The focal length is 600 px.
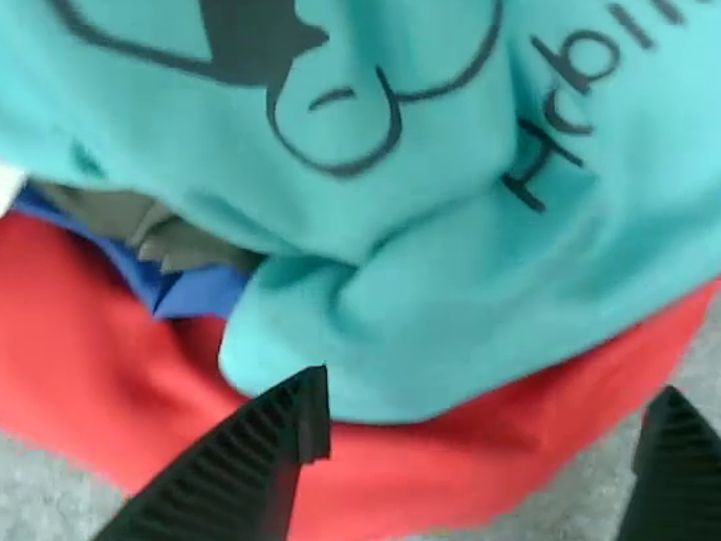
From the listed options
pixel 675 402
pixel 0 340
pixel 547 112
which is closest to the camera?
pixel 675 402

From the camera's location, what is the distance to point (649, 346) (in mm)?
166

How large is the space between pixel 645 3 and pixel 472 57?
0.110 feet

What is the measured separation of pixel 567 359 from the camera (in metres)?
0.166

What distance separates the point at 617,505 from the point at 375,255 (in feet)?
0.505

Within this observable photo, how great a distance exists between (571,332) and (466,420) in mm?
46

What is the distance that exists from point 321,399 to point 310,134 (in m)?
0.056

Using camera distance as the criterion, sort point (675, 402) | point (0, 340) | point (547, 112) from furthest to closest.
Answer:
point (0, 340)
point (547, 112)
point (675, 402)

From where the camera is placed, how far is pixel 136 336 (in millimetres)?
170

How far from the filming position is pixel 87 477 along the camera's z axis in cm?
21.6

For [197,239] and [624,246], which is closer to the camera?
[624,246]

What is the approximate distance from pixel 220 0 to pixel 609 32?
0.255 ft

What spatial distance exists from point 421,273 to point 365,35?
0.051 metres

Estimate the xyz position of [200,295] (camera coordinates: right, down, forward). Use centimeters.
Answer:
(-4.6, 0.7, 17.1)

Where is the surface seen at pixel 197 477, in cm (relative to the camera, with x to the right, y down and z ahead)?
(-2.6, 3.3, 9.5)

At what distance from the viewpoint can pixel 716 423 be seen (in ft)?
0.692

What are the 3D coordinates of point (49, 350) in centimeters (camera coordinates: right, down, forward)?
(-8.4, 2.2, 16.3)

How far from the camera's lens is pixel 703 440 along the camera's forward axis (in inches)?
3.95

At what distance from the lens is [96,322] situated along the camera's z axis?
0.167 metres

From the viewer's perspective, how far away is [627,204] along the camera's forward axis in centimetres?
13.7

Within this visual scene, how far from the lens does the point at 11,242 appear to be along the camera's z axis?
0.537 ft

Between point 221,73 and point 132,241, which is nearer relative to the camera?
point 221,73

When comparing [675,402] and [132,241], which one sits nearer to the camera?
[675,402]
